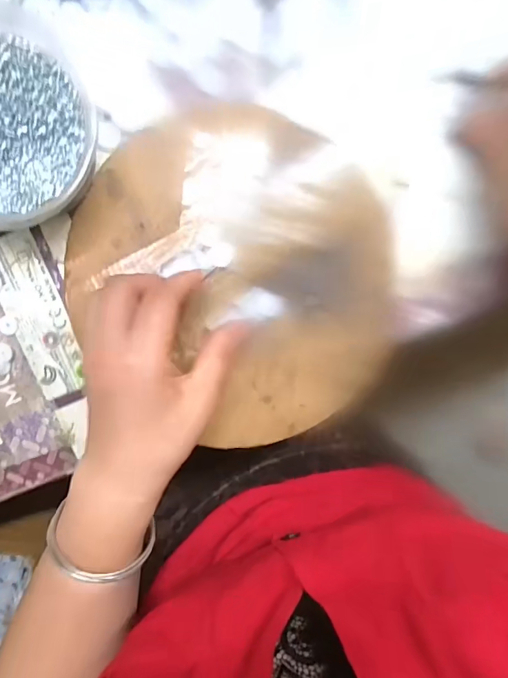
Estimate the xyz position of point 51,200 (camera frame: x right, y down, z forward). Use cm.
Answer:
(-11.7, -7.8, 24.6)

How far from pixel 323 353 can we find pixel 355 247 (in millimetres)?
76

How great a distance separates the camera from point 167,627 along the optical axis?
21.5 cm

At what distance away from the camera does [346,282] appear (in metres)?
0.308

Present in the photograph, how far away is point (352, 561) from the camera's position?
218 millimetres

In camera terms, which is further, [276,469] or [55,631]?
[276,469]

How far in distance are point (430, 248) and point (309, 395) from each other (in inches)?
5.36

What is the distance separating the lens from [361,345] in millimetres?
306

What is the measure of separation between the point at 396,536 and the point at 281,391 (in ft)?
0.389

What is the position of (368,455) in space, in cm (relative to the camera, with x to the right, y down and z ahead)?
(10.7, 11.1, 39.6)

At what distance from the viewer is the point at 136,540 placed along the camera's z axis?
0.246 metres

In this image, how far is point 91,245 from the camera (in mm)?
290

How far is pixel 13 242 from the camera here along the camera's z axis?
0.286 m

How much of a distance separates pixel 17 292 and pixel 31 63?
0.435ft

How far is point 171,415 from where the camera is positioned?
23.4 centimetres

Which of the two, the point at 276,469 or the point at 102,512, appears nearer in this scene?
the point at 102,512

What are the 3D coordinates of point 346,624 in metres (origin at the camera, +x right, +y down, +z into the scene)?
(0.042, 0.130, 0.183)

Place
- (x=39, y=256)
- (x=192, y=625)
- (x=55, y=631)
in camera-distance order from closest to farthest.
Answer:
(x=192, y=625) → (x=55, y=631) → (x=39, y=256)

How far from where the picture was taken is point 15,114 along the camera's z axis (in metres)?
0.245

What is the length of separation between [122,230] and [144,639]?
0.823 feet

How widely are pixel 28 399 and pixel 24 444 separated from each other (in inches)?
1.32

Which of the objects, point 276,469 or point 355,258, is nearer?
point 355,258

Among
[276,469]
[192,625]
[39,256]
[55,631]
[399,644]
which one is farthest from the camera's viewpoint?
[276,469]
